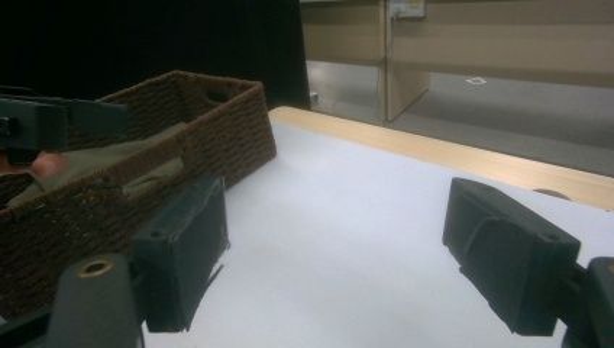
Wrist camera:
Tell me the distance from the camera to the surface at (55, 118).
approx. 162 mm
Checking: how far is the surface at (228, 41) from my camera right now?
approx. 1410 mm
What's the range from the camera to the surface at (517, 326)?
approx. 71 mm
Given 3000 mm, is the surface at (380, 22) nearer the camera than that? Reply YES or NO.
YES
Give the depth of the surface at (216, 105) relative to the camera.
approx. 564 mm
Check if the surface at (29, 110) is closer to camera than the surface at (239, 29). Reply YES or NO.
YES
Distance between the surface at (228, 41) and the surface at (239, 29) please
approx. 76 mm
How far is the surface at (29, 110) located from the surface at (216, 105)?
approx. 421 mm
